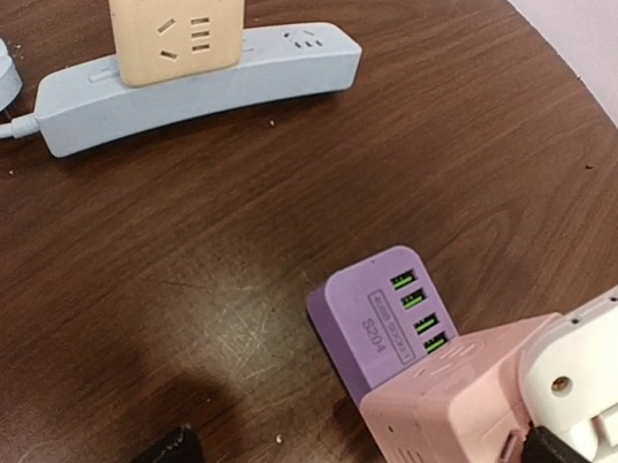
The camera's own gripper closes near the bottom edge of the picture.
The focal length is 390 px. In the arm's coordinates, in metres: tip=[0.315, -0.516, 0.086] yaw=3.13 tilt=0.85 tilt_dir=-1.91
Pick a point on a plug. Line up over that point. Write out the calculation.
Plug: pixel (177, 14)
Spot straight below the gripper: (303, 429)
Offset right in the picture ≈ -0.077 m
Offset up in the picture ≈ 0.148 m
Picture right, in the arm's axes = (cos(yaw), sin(yaw)) = (cos(3.13), sin(3.13)) = (-1.000, 0.012)
Picture up, in the arm's axes = (-sin(yaw), cos(yaw)) = (-0.012, -1.000)
Move = offset right * picture right + offset up * picture up = -0.077 * (-1.000, 0.012) + 0.148 * (-0.012, -1.000) = (0.075, -0.149) m
Target = tip + move = (0.315, -0.516) + (0.075, -0.149) = (0.390, -0.665) m
Distance to move = sqrt(0.075^2 + (-0.149)^2) = 0.167 m
Lined up already (within 0.02 m)? 0.167 >= 0.02, so no
